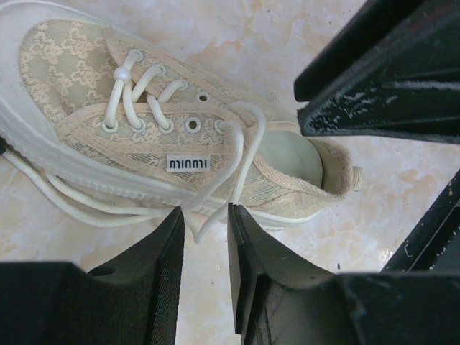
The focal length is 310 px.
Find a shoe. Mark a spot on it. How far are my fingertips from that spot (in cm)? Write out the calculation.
Where the fingertips would meet: pixel (209, 213), depth: about 14.9 cm
Shoe: pixel (129, 126), depth: about 17.7 cm
Forward = object depth - fingertip depth = 17.7 - 14.9 = 2.8 cm
Right of the fingertips: about -4.6 cm
Down from the fingertips: about -4.6 cm
Distance = sqrt(forward^2 + right^2 + down^2) = sqrt(2.8^2 + (-4.6)^2 + (-4.6)^2) = 7.1 cm
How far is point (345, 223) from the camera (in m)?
0.287
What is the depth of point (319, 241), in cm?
27.4
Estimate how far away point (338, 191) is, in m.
0.186
